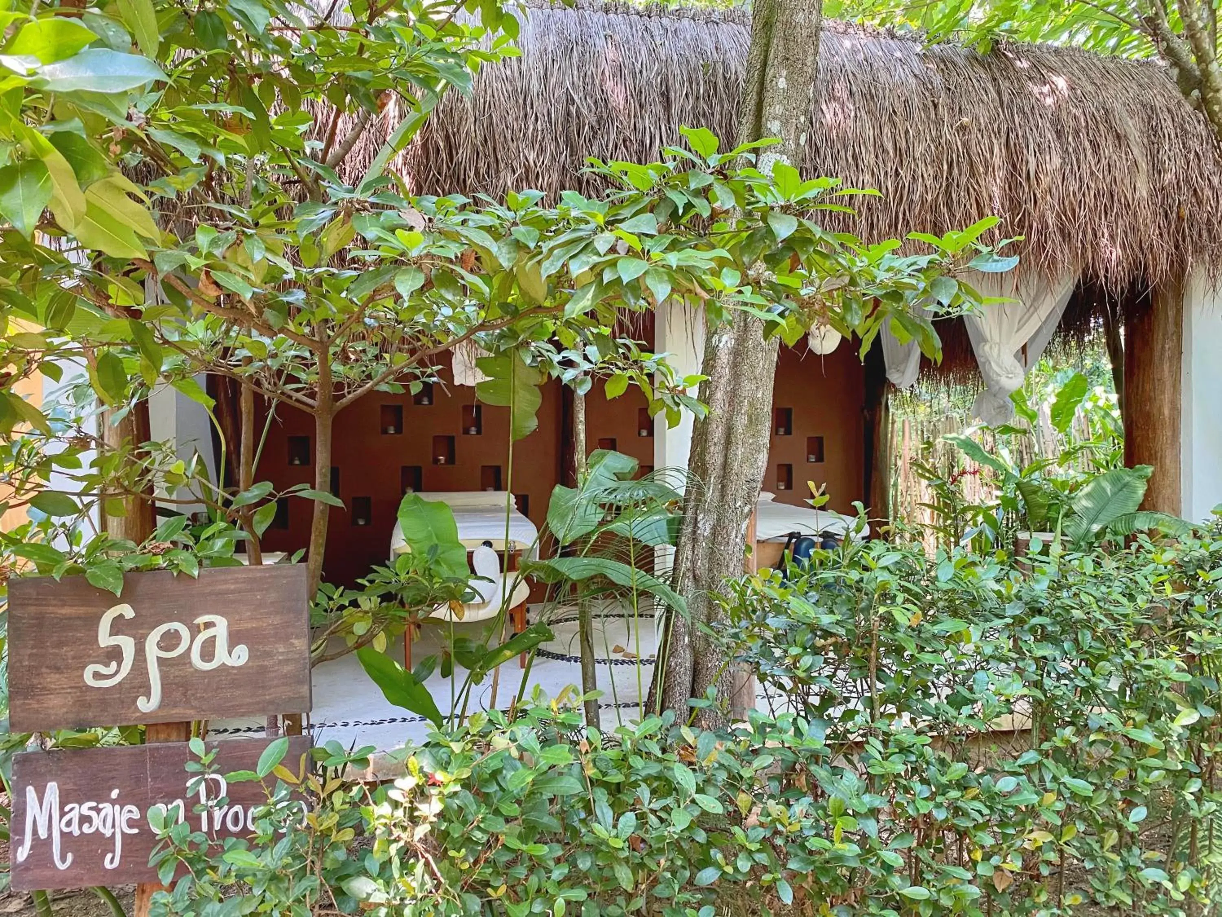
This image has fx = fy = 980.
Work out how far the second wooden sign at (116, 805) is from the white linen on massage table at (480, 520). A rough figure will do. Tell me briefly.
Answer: Around 3.1 m.
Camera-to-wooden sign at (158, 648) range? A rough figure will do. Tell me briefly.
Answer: Estimated at 2.0 m.
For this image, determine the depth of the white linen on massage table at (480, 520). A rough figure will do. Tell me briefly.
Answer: 5.0 m, roughly.
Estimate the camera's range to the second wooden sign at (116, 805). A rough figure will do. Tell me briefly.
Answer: Roughly 1.9 m from the viewpoint.
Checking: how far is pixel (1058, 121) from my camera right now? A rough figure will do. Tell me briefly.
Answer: Roughly 4.4 m from the viewpoint.
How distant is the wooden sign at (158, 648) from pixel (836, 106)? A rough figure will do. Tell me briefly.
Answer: Estimated: 3.4 m.
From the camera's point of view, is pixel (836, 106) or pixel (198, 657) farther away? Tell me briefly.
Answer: It would be pixel (836, 106).
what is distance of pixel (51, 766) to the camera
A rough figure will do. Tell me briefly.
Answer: 1.9 m.
